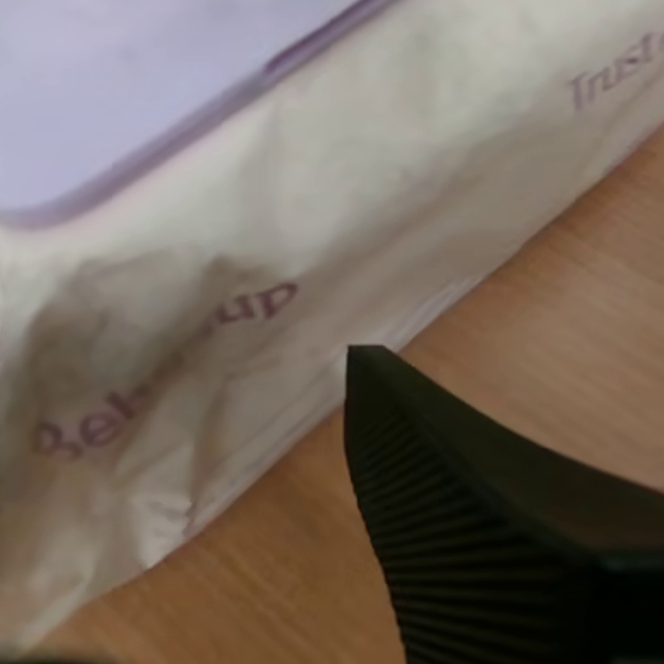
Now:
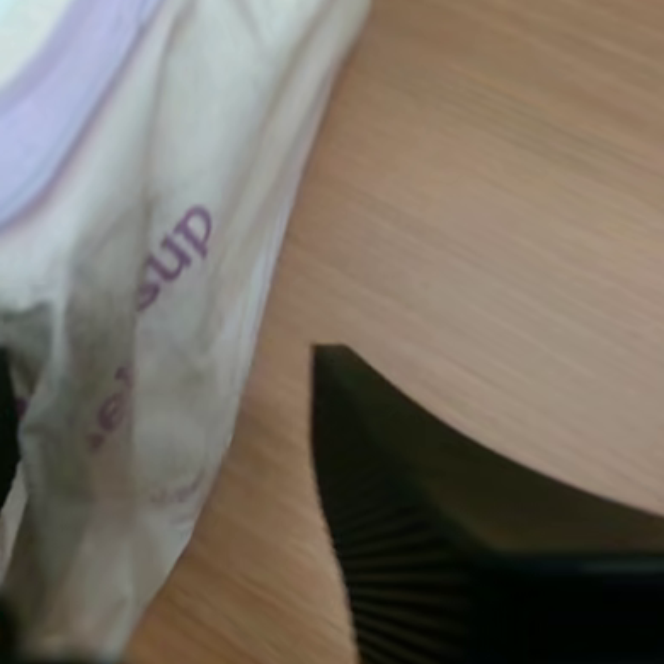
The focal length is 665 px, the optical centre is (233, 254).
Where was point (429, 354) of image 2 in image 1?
out of view
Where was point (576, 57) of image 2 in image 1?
out of view
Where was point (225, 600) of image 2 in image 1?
hidden
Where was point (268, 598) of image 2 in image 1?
hidden
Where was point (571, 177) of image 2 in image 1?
out of view
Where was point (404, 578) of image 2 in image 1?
on the gripper
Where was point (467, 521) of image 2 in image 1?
on the gripper
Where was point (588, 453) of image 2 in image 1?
out of view
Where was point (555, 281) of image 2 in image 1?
out of view
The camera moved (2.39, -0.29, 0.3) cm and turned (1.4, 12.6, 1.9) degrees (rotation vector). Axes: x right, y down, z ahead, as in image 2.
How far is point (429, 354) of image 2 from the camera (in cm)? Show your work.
Same point in image 1: out of view, so can't triangulate
Depth ≈ 16.0 cm
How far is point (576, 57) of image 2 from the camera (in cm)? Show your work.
Same point in image 1: out of view, so can't triangulate
Depth ≈ 20.5 cm
